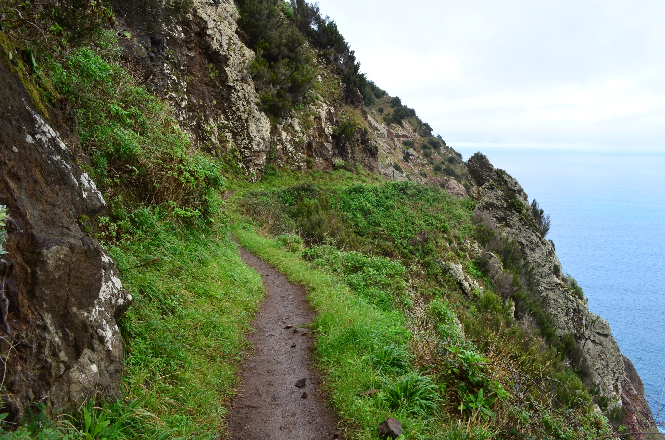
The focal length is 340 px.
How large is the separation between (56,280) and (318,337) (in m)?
3.45

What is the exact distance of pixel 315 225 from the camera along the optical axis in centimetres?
1462

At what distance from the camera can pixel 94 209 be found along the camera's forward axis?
4.07 m

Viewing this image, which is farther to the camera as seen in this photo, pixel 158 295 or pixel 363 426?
pixel 158 295

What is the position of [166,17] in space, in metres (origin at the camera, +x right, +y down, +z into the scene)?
(-5.70, -6.95, 11.76)

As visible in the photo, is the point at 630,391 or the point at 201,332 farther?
the point at 630,391

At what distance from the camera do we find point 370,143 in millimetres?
30828

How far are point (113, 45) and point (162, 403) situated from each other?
647 cm

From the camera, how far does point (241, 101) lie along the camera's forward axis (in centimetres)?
1969

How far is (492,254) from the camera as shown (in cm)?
1623

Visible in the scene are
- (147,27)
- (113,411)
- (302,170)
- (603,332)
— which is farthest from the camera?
(302,170)

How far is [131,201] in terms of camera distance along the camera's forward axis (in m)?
5.42

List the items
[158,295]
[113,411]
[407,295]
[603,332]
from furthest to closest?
[603,332] → [407,295] → [158,295] → [113,411]

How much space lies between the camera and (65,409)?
2590mm

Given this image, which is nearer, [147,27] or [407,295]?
[407,295]

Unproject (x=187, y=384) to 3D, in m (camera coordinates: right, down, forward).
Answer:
(-1.51, 1.72, 3.59)

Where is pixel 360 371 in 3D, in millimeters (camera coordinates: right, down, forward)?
(352, 1871, 4250)

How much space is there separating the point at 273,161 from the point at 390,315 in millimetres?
17590

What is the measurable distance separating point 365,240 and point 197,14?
46.9ft

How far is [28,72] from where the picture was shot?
151 inches

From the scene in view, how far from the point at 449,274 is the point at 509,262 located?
5119 mm

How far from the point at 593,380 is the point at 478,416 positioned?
13.9 metres

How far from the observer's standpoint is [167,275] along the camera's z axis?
501 cm
